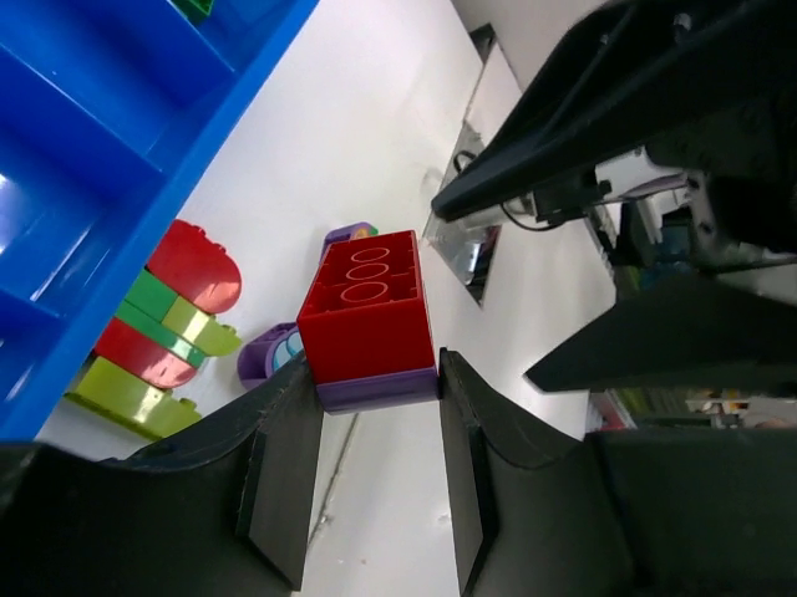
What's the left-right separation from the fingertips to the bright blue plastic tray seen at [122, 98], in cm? That's 15.3cm to the left.
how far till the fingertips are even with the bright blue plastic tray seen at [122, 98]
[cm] Still 18.7cm.
